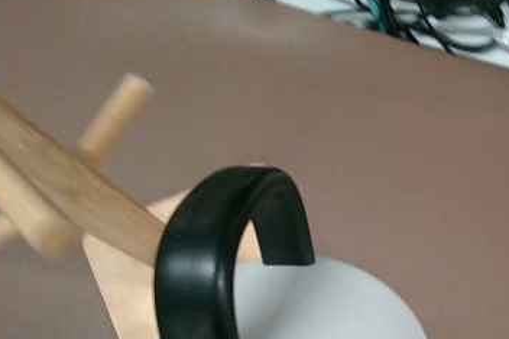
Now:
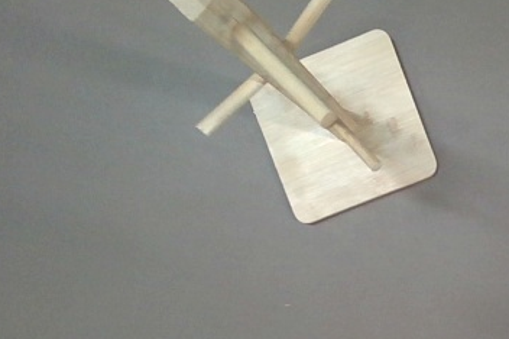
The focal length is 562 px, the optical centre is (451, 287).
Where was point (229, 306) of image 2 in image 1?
out of view
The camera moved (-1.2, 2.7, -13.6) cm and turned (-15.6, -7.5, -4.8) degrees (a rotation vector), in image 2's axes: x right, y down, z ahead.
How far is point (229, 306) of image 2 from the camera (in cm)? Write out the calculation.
In image 1: out of view, so can't triangulate
Depth by eye ≈ 61.4 cm
